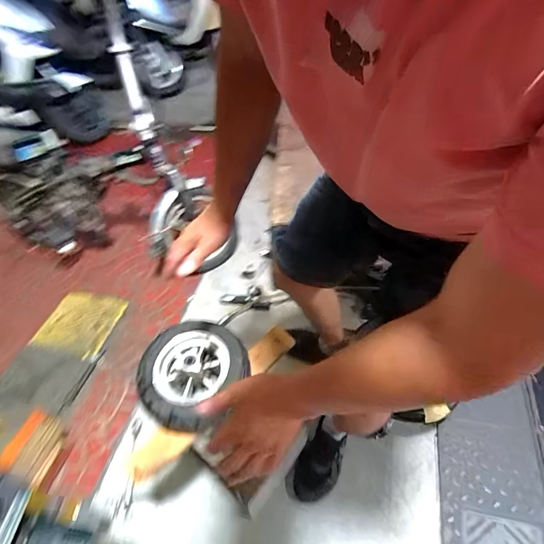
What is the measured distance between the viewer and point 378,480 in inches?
38.69

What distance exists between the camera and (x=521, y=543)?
0.836 meters

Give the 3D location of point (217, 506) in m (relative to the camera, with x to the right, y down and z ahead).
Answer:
(-0.151, 0.652, 0.956)

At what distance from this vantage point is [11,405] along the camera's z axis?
3.840 feet

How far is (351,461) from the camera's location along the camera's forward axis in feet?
3.320

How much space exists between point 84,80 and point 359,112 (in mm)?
2704

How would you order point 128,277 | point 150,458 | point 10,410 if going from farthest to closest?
1. point 128,277
2. point 10,410
3. point 150,458

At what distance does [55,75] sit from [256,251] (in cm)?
178.7

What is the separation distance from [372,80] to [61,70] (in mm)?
2614

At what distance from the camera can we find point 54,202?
5.027ft

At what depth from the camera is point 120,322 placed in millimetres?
1320

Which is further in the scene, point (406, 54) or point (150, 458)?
point (150, 458)

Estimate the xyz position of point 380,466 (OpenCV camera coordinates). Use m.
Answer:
(0.317, 0.567, 1.005)

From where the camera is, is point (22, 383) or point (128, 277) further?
point (128, 277)

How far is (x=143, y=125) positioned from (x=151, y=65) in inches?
59.08

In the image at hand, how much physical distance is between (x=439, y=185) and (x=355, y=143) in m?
0.081

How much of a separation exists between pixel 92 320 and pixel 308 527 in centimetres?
100.6

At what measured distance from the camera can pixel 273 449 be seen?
0.470 m

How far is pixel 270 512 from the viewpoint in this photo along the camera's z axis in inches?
36.28

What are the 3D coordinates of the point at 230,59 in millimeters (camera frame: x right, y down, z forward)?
(-55, -280, 453)

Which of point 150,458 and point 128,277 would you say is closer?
point 150,458

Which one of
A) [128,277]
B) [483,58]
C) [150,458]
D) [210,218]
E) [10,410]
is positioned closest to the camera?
[483,58]

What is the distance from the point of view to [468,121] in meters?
0.183
